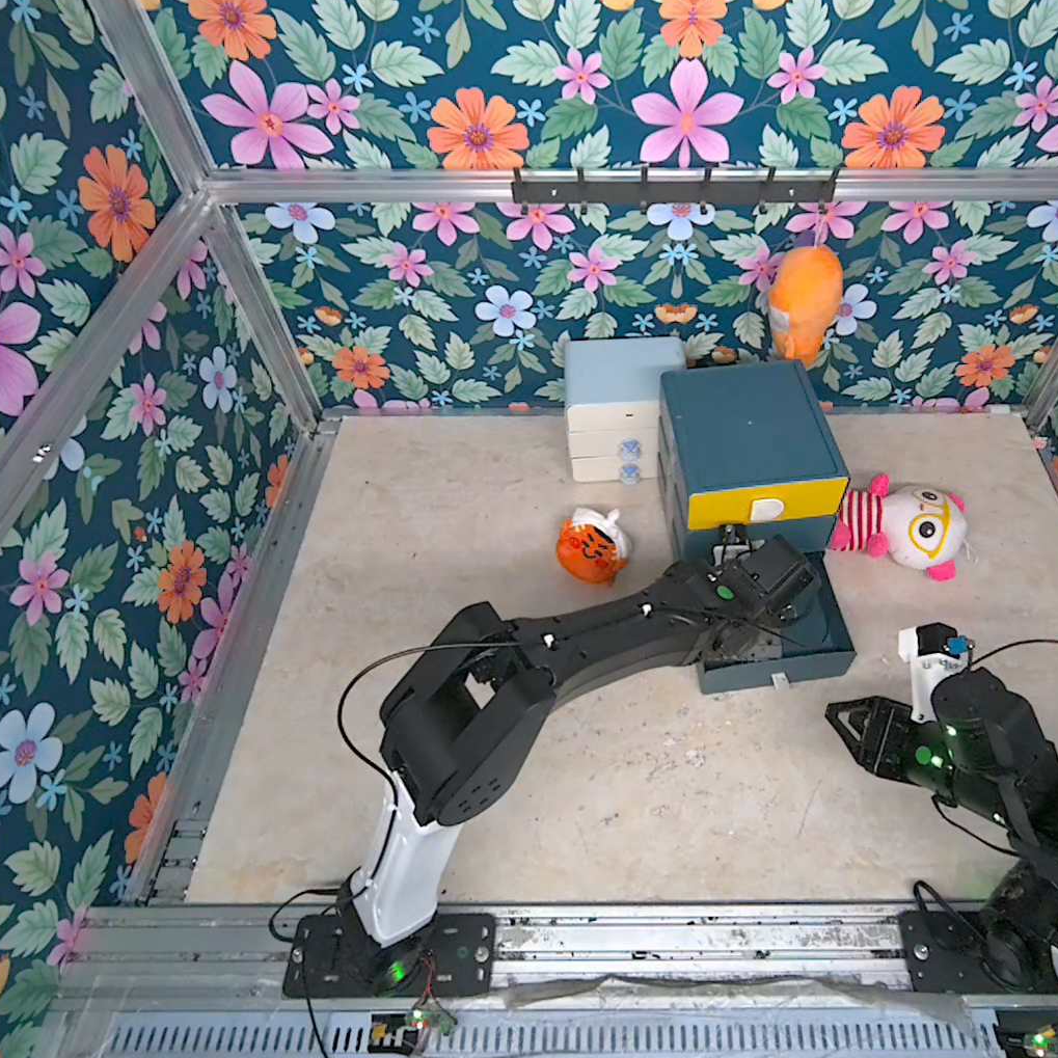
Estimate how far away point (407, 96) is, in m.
0.880
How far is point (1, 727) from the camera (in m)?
0.688
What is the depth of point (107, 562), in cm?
82.5
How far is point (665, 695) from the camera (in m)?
0.924
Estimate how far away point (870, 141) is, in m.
0.925
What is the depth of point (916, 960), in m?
0.748
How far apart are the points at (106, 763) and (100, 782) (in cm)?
2.1
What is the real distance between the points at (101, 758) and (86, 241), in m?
0.544
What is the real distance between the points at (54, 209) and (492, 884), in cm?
81.2
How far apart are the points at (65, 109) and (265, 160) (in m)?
0.216
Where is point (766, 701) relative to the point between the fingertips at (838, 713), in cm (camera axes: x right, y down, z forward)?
-4.7, 3.0, 14.7
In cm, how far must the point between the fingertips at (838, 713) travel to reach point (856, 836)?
16.1
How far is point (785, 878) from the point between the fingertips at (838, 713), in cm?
18.9
